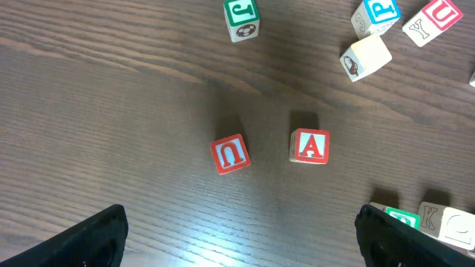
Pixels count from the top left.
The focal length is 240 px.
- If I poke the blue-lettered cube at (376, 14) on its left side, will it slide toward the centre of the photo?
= no
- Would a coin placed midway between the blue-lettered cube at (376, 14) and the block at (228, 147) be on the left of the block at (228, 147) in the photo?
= no
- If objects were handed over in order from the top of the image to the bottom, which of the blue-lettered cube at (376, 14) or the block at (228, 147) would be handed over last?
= the block
